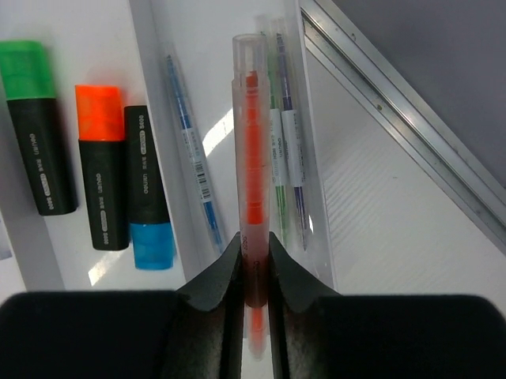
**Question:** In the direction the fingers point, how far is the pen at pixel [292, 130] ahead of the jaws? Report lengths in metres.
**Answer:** 0.073 m

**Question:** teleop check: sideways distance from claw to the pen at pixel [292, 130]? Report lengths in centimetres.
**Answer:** right 2.2 cm

